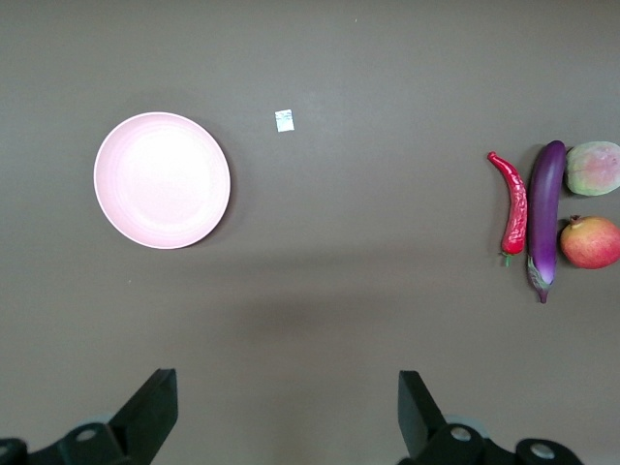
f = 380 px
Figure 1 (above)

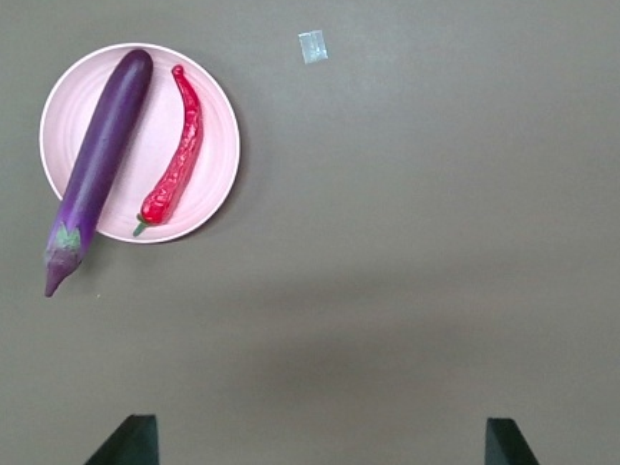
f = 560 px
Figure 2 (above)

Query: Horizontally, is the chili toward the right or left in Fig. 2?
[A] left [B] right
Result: A
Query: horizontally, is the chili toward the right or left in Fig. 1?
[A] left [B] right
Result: B
